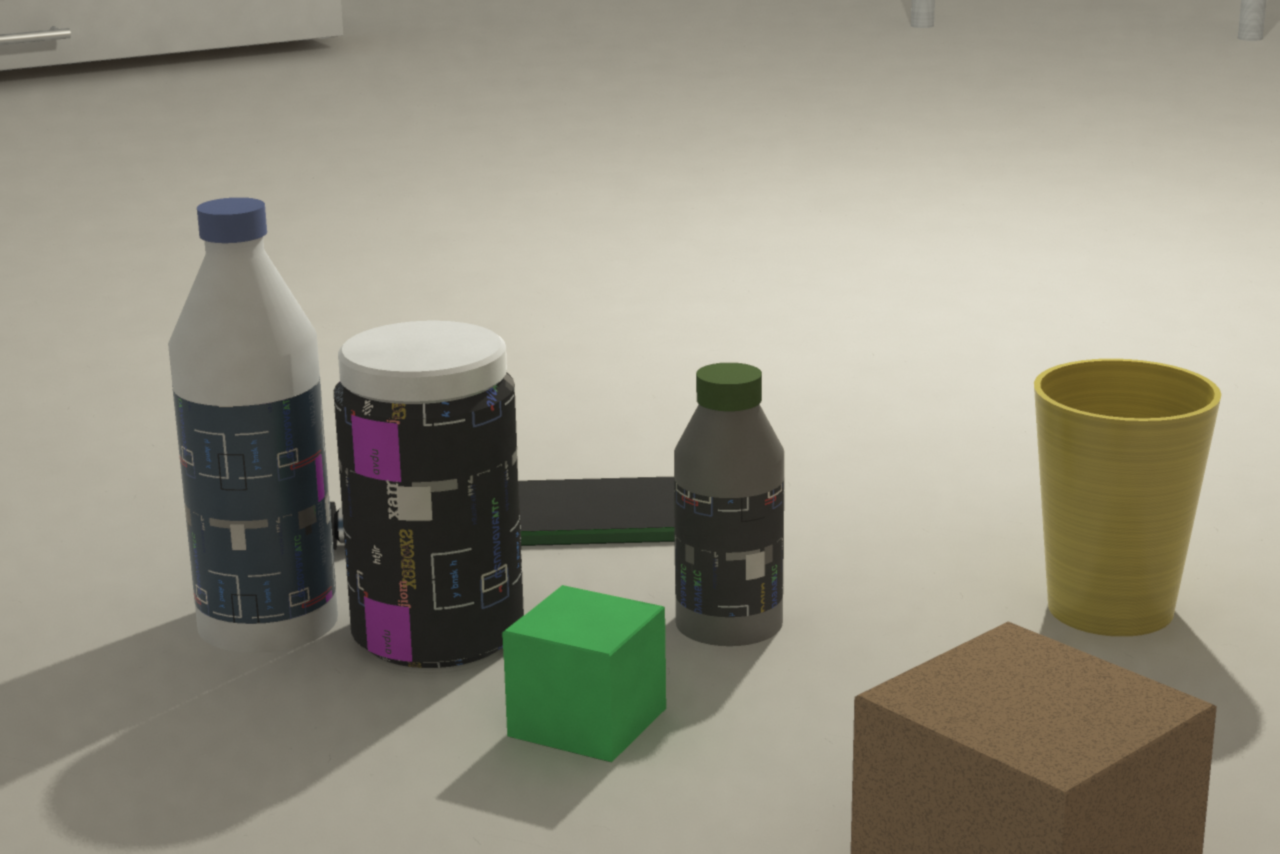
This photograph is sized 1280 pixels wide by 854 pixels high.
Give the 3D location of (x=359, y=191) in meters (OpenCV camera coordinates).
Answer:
(-0.241, -0.202, 1.760)

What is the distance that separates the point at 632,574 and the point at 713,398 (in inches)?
5.58

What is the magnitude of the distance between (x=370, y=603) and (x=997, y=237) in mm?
808

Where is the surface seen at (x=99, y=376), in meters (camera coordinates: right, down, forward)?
(-0.349, -0.033, 1.321)

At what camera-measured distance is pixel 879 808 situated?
74.0 centimetres

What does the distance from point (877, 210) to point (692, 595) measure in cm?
78.6

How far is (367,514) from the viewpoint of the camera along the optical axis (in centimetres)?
91.2

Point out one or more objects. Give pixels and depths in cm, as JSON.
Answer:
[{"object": "cube", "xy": [585, 672], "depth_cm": 84.5}, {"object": "bottle", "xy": [729, 513], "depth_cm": 92.9}]

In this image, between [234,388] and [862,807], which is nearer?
[862,807]

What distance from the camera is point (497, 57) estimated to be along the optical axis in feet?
7.616

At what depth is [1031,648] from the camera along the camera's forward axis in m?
0.766

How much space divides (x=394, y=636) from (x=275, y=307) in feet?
0.517

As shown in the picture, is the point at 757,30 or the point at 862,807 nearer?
the point at 862,807

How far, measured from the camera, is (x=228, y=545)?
93.6cm

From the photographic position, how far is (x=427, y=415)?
0.888 metres

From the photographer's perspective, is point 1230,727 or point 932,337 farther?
point 932,337

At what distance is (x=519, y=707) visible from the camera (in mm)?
868

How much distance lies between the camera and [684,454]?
3.062 ft
